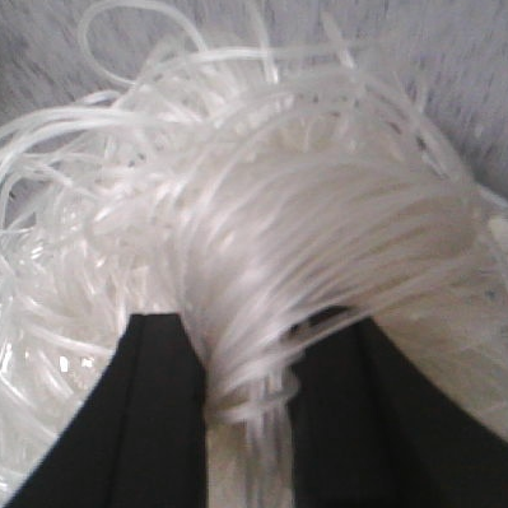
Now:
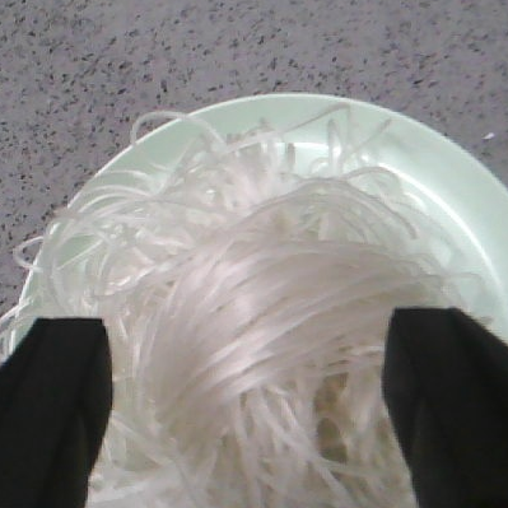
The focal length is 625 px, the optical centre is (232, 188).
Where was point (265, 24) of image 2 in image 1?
out of view
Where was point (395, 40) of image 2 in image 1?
out of view
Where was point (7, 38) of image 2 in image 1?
out of view
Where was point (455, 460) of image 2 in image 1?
on the gripper
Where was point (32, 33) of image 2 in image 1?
out of view
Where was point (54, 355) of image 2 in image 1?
on the gripper
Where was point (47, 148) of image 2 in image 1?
out of view
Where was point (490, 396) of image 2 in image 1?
on the gripper
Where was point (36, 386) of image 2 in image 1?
on the gripper
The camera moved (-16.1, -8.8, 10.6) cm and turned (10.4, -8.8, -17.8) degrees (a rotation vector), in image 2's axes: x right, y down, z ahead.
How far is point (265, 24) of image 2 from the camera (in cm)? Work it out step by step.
Same point in image 1: out of view, so can't triangulate
Depth by eye ~ 28.4 cm
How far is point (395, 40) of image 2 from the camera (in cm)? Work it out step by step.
Same point in image 1: out of view, so can't triangulate
Depth by eye ~ 27.0 cm
